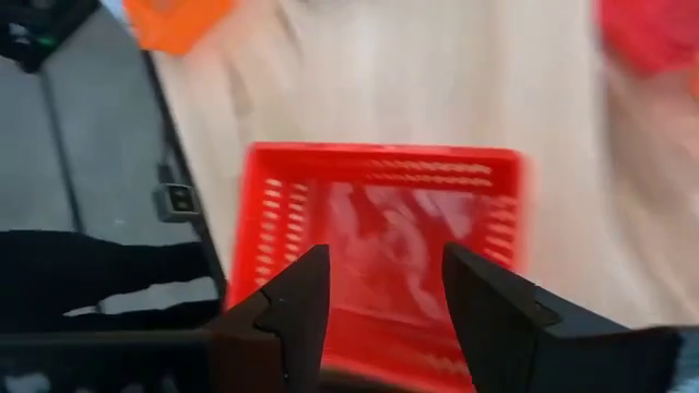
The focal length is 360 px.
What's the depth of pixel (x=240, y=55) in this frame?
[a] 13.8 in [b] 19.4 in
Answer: b
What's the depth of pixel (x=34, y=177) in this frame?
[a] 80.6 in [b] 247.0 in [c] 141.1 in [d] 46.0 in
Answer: a
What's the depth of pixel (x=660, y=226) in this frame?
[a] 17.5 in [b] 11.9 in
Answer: b
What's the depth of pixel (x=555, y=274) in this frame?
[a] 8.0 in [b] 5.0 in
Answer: a
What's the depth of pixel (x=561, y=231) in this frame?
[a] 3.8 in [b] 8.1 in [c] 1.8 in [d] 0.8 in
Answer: b
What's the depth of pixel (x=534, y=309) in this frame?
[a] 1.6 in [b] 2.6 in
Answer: b
